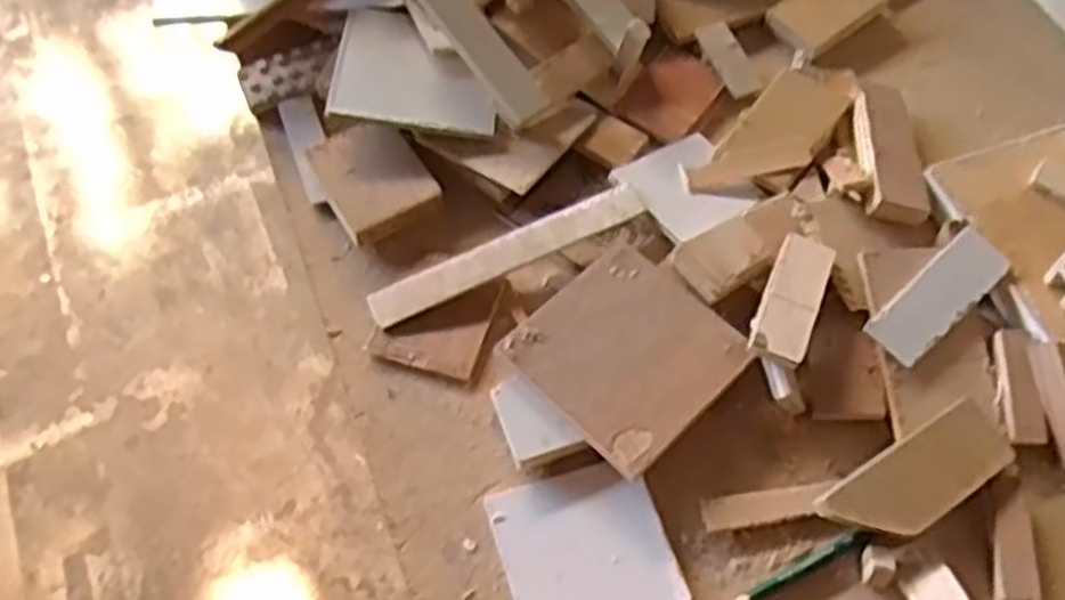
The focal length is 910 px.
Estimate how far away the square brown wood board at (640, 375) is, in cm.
48.6
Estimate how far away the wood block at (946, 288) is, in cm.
49.9
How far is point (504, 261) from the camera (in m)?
0.525
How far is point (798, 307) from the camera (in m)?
0.486
